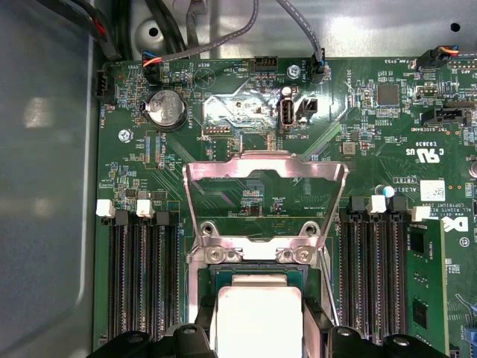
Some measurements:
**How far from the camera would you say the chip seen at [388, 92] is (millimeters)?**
162 mm

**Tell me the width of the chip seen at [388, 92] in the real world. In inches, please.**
0.5 in

